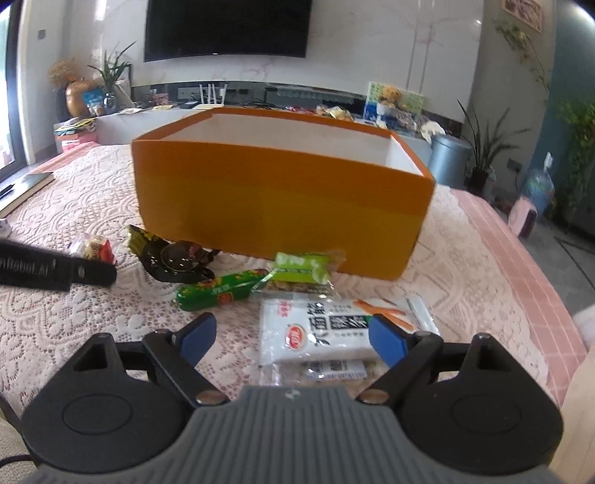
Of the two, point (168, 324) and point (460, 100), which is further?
point (460, 100)

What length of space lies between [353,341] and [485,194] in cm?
205.1

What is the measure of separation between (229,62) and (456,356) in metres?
2.032

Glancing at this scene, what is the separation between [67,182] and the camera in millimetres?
400

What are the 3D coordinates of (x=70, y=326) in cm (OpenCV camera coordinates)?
(-19.7, 6.7, 17.9)

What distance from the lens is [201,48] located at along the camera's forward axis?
1419 mm

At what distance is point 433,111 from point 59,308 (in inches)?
82.52

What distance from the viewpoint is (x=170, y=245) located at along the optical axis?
237 millimetres

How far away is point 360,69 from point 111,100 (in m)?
1.852

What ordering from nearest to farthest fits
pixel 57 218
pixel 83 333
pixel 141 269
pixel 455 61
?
pixel 83 333 < pixel 141 269 < pixel 57 218 < pixel 455 61

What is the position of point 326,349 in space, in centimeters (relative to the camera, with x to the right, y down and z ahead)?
(2.0, 6.4, 17.3)

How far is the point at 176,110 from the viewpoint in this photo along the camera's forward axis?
1548 millimetres

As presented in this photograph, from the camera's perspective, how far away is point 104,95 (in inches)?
61.92

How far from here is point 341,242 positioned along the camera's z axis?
0.262 meters

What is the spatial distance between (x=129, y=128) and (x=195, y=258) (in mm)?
1979

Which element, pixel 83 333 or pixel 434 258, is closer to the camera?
pixel 83 333

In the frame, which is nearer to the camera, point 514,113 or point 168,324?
point 168,324

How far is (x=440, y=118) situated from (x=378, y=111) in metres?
0.492

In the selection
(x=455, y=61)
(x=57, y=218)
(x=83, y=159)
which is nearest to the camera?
(x=57, y=218)

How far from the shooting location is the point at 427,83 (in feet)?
4.840

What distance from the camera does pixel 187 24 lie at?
129.8cm

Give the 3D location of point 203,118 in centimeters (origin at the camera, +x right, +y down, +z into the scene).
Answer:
(-13.9, -20.0, 37.6)

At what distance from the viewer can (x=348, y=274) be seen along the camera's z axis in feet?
0.921
